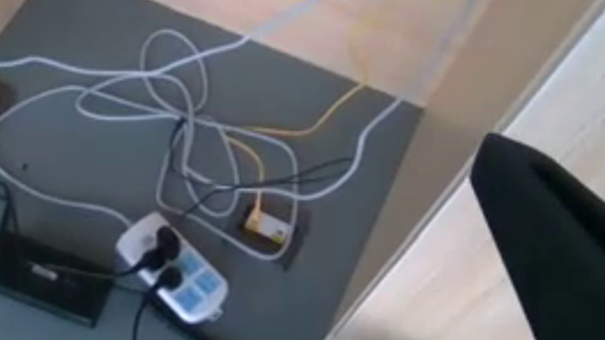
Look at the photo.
Prompt: What distance is the surface at (277, 299) from the camera at?
(A) 0.7 metres
(B) 1.1 metres
Response: B

Prompt: Where along the depth axis is the surface at (396, 70), counting from the camera?
(A) 1.2 metres
(B) 0.8 metres
Response: A

Prompt: What's the depth to the surface at (373, 159)?
(A) 1.2 metres
(B) 0.7 metres
Response: A

Prompt: How far is the surface at (244, 81) from me, looking through this camera?
(A) 3.6 metres
(B) 1.2 metres
(C) 0.7 metres
(D) 2.1 metres
Response: B

